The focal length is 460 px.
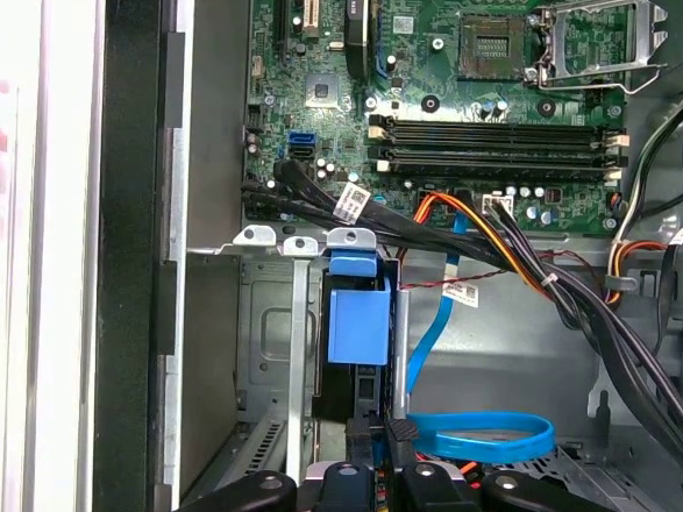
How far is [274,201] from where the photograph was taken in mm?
270

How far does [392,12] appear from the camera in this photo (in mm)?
305

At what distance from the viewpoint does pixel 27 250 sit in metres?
0.339

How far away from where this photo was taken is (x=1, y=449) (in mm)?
338

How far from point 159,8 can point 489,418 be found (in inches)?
7.27

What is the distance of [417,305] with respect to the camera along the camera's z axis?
32.0 cm

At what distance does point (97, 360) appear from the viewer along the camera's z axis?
0.498 ft

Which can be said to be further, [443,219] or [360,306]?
[443,219]

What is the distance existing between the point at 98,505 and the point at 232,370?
15.1 cm

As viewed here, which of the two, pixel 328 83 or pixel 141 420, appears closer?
pixel 141 420

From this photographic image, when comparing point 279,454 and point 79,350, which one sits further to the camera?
point 79,350

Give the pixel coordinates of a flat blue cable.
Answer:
(485, 436)

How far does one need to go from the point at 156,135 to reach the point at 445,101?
0.208 metres

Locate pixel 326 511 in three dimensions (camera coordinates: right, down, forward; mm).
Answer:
(-3, 52, 93)

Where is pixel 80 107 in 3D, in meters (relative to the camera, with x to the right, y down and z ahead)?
(-0.190, -0.108, 0.338)

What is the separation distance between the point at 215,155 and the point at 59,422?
24.4cm

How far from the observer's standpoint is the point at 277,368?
320 mm

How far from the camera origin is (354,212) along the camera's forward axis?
237mm
